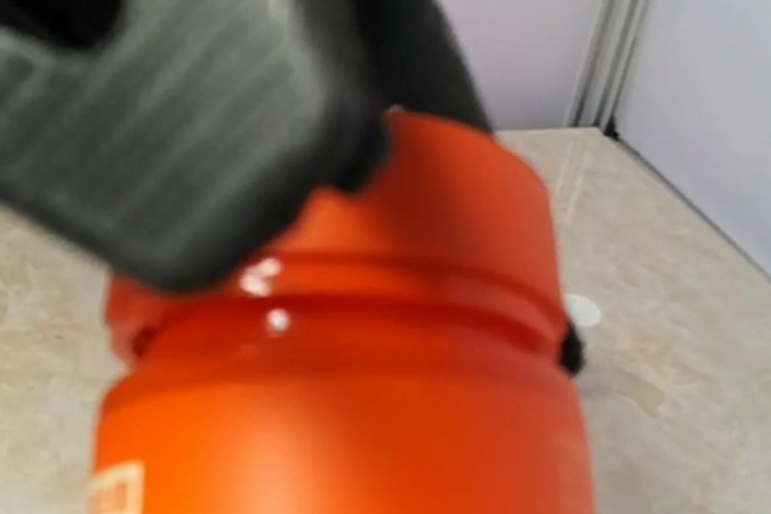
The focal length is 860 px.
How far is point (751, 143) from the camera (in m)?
0.705
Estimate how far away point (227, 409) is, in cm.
6.7
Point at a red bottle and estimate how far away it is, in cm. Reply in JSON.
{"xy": [344, 441], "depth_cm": 6.4}
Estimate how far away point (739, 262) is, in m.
0.662
